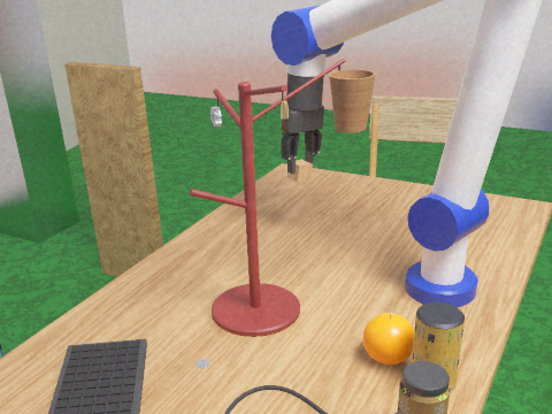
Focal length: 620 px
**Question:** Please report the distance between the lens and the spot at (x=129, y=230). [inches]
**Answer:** Roughly 110.6 in

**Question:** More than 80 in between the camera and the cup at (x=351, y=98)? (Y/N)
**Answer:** N

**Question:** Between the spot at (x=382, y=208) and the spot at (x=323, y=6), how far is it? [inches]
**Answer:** Roughly 21.2 in

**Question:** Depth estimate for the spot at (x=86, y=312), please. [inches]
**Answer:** Roughly 44.3 in

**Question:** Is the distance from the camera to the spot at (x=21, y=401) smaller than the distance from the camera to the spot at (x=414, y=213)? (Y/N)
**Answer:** Y

